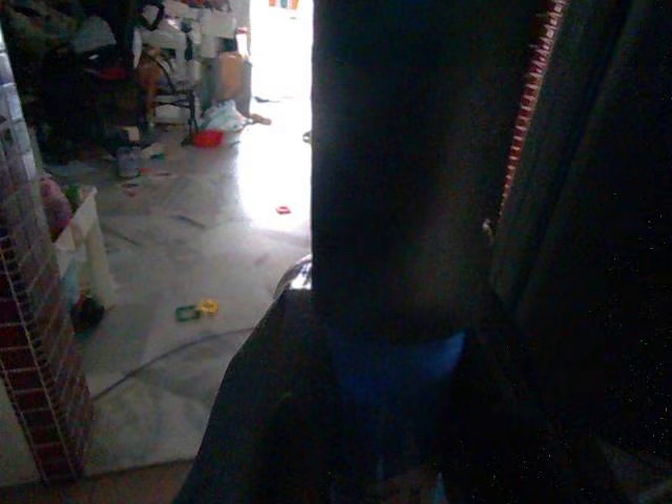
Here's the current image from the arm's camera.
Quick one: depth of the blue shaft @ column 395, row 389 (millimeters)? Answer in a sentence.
The blue shaft @ column 395, row 389 has a depth from the camera of 66 millimeters.

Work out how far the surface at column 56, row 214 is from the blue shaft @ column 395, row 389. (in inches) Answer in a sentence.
The direct distance between the surface at column 56, row 214 and the blue shaft @ column 395, row 389 works out to 42.3 inches.

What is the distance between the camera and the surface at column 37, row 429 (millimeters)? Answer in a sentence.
In camera coordinates, the surface at column 37, row 429 has a depth of 772 millimeters.

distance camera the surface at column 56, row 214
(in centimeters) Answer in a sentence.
In this image, the depth of the surface at column 56, row 214 is roughly 93.6 centimeters.

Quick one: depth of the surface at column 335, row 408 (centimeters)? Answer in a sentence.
The camera is separated from the surface at column 335, row 408 by 6.4 centimeters.

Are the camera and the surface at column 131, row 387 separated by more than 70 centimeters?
Yes

